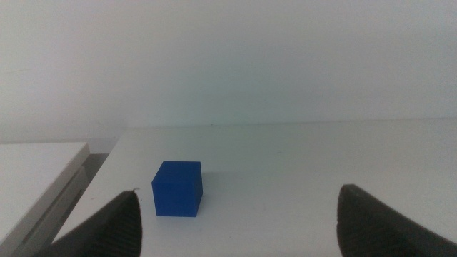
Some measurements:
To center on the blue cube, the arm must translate left.
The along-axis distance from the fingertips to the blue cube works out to 232 millimeters.
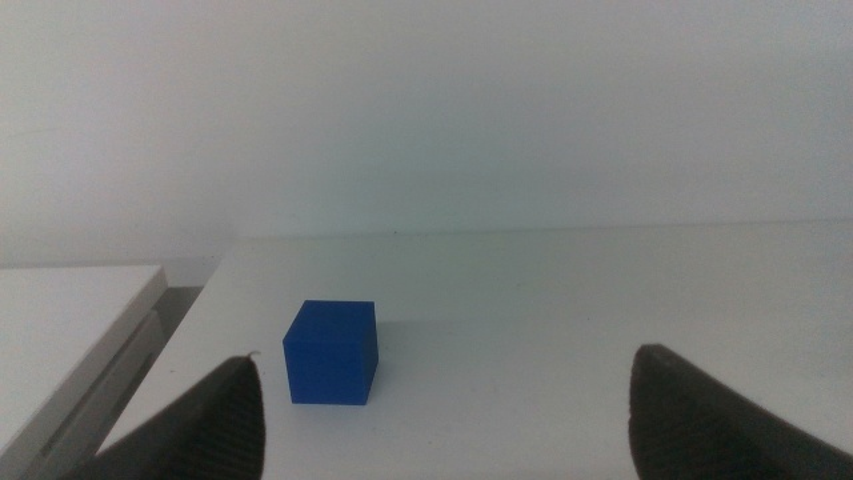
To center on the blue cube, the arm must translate left.
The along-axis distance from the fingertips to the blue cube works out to 232 millimeters.
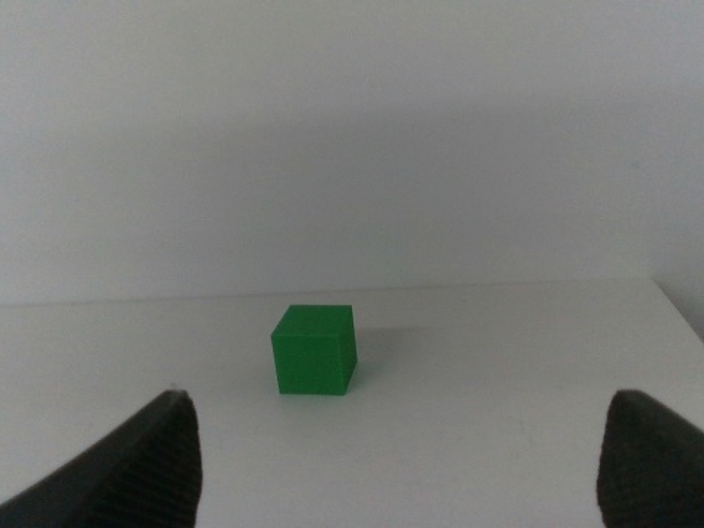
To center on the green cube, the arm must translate left.
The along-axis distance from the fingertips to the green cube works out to 328 millimeters.
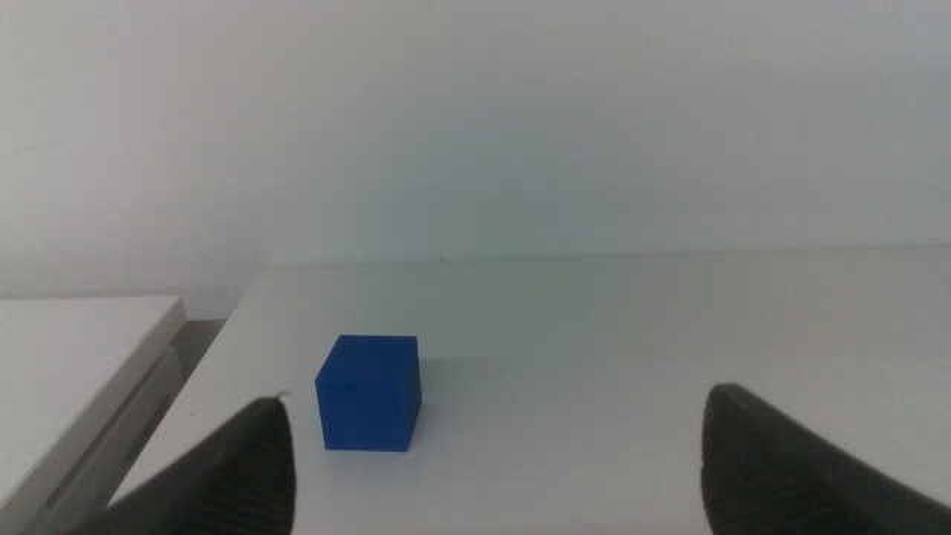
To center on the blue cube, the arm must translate left.
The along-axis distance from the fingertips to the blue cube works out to 232 millimeters.
